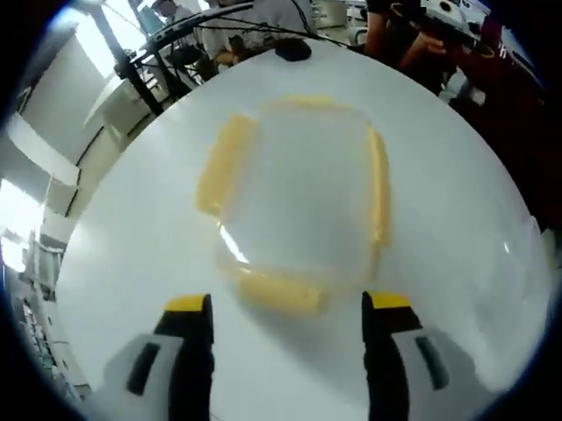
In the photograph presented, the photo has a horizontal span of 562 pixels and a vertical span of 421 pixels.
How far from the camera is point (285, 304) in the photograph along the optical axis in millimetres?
138

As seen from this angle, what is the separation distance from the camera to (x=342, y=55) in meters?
0.27

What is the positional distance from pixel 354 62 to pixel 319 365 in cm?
44.7

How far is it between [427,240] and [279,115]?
0.22m

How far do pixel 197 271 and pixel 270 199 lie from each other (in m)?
0.10

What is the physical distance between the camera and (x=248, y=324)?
135 millimetres

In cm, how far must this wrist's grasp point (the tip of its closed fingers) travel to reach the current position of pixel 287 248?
3.5

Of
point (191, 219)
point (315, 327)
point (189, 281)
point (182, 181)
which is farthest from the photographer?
point (182, 181)

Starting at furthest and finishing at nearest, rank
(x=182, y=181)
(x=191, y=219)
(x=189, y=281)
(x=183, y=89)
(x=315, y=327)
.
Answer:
1. (x=183, y=89)
2. (x=182, y=181)
3. (x=191, y=219)
4. (x=189, y=281)
5. (x=315, y=327)

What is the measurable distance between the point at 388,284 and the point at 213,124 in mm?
279

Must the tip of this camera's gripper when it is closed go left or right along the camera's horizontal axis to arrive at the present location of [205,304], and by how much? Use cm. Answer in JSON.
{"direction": "left", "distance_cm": 4.2}

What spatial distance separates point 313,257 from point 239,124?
182mm

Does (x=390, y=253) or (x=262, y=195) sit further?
(x=262, y=195)

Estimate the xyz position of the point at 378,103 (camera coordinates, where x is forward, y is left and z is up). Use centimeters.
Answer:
(20.2, -13.3, 14.9)

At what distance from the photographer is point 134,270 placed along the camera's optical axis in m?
0.17

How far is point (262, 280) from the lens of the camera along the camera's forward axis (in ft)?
0.48

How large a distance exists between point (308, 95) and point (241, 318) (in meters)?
0.28

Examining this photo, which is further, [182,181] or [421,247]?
[182,181]

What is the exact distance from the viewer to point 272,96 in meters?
0.23

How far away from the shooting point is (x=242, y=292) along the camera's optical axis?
0.479 ft

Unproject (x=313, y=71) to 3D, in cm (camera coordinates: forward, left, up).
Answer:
(24.5, -5.1, 23.3)

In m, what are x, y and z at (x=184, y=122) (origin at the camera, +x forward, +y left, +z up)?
(0.242, 0.159, 0.140)

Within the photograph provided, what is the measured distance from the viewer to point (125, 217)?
19.8cm

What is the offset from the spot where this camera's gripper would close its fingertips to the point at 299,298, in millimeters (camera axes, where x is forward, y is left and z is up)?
(14, -15, -22)

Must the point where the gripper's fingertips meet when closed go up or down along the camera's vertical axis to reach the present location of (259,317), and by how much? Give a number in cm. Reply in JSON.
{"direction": "down", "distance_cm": 4.1}

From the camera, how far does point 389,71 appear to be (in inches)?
9.17

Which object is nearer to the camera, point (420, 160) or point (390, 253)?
point (390, 253)
